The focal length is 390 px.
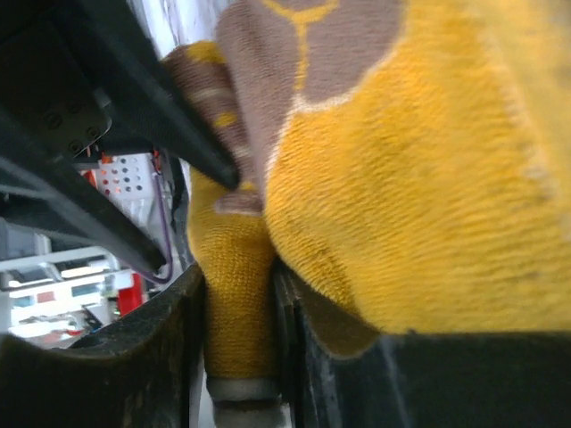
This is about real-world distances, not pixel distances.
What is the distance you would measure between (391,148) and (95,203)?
0.083m

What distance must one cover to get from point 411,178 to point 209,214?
0.073 meters

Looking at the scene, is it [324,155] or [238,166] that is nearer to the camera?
[324,155]

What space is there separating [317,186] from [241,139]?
44 millimetres

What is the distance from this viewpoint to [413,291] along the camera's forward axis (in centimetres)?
7.9

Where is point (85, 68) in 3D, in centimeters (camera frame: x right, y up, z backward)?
(-7.9, 5.7, -14.7)

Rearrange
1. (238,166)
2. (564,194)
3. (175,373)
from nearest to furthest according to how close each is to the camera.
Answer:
(564,194) → (175,373) → (238,166)

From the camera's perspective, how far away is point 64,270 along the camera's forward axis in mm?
2220

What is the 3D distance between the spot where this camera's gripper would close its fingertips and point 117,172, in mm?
492

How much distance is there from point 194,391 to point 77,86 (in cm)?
12.6

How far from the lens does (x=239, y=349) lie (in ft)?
0.376

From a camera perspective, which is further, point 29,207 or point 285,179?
point 29,207

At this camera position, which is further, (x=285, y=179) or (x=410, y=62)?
(x=285, y=179)

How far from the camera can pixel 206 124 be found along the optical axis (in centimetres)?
12.8

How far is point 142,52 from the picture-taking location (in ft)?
0.401

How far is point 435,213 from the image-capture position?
2.88 inches

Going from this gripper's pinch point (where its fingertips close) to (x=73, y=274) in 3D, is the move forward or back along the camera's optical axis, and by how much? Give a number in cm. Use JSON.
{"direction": "forward", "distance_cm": 212.8}

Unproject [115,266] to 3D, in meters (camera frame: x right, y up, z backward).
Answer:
(-1.052, -0.323, -2.323)

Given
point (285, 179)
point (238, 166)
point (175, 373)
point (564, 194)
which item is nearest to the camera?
point (564, 194)

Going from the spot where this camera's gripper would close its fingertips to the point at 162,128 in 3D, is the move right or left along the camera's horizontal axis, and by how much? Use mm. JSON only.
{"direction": "left", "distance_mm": 28}

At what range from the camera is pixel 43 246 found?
2.083 m

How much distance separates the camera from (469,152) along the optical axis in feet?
0.221

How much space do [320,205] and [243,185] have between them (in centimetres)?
4.3

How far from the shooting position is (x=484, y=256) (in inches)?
2.63

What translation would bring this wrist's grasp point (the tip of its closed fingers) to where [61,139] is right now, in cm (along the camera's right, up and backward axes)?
(-7.7, 5.0, -0.7)

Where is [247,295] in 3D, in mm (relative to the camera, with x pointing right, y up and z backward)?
(-12, -25, -117)

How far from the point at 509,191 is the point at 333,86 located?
4.4 cm
